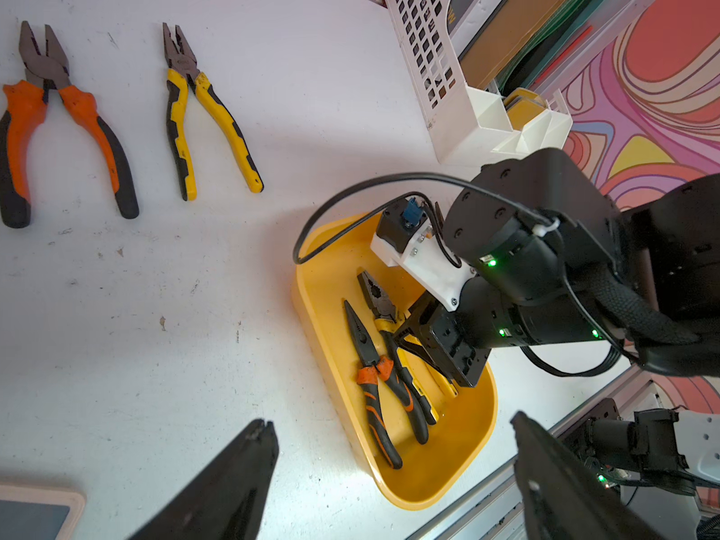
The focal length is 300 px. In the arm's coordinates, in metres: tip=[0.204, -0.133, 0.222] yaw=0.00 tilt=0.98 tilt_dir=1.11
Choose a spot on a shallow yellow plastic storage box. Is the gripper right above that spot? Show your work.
Shallow yellow plastic storage box: at (417, 484)
Going straight down, the gripper lands at: (254, 408)
Gap right in the image ≈ 0.138 m
Gap up in the image ≈ -0.061 m
Image right, in the arm's axes = (cos(yaw), sin(yaw)) = (cos(0.00), sin(0.00)) = (1.000, 0.000)
Image up, in the arm's axes = (-sin(yaw), cos(yaw)) = (0.000, 1.000)
Move = gap right · image right + gap up · image up = 0.138 · (1.000, 0.000) + (-0.061) · (0.000, 1.000) = (0.138, -0.061) m
New position = tip + move = (0.204, -0.133) + (0.138, -0.061) = (0.342, -0.194) m
Distance to move = √(0.138² + (-0.061)²) = 0.151 m
Lined up (within 0.02 m)? 0.151 ≥ 0.02, so no
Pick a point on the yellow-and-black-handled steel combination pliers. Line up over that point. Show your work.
Yellow-and-black-handled steel combination pliers: at (183, 74)
Going straight down, the gripper lands at: (254, 408)
Gap right in the image ≈ -0.110 m
Gap up in the image ≈ 0.285 m
Image right, in the arm's axes = (cos(yaw), sin(yaw)) = (cos(0.00), sin(0.00)) = (1.000, 0.000)
Image up, in the arm's axes = (-sin(yaw), cos(yaw)) = (0.000, 1.000)
Move = gap right · image right + gap up · image up = -0.110 · (1.000, 0.000) + 0.285 · (0.000, 1.000) = (-0.110, 0.285) m
New position = tip + move = (0.204, -0.133) + (-0.110, 0.285) = (0.094, 0.152) m
Distance to move = √((-0.110)² + 0.285²) = 0.305 m
Already lined up (within 0.02 m)? 0.305 ≥ 0.02, so no
